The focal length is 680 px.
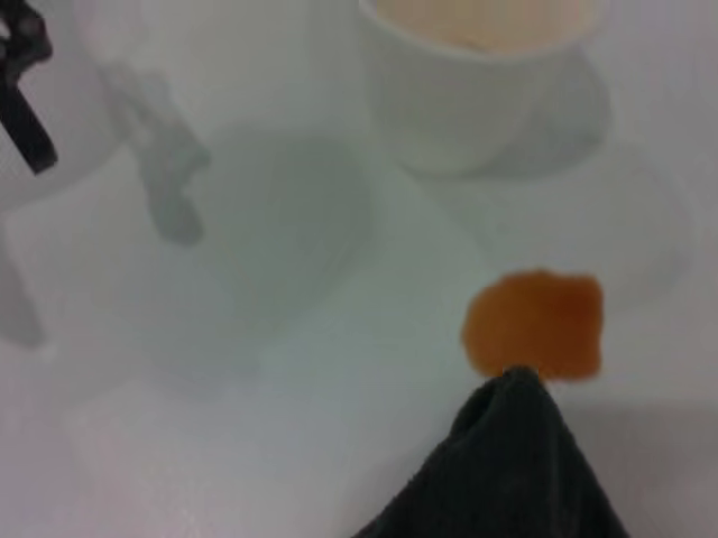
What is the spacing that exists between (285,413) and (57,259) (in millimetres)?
97

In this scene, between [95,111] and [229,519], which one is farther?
[95,111]

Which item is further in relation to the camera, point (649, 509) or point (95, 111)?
point (95, 111)

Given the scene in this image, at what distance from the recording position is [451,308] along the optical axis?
23.5 centimetres

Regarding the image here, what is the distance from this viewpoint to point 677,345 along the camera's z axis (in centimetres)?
23.1

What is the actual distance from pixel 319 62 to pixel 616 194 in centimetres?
12.2

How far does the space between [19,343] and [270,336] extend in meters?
0.084

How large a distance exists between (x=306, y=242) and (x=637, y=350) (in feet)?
0.391

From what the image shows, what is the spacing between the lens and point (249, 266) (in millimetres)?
240

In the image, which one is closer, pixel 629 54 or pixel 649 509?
pixel 649 509

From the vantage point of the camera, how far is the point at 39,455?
0.723 ft

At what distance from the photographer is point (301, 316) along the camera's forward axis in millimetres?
234

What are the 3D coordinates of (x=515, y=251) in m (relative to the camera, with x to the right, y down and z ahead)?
(0.053, -0.007, 0.241)

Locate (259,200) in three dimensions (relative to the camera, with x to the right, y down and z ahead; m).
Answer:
(-0.039, -0.026, 0.247)

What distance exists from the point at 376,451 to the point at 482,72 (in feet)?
0.398

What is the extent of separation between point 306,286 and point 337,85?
0.265 feet

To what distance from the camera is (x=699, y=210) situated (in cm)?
24.6

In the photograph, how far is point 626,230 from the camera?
24.4cm

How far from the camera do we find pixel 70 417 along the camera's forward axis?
22.4 centimetres

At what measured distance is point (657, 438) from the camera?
8.75 inches

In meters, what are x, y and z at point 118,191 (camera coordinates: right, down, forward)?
(-0.090, -0.029, 0.248)
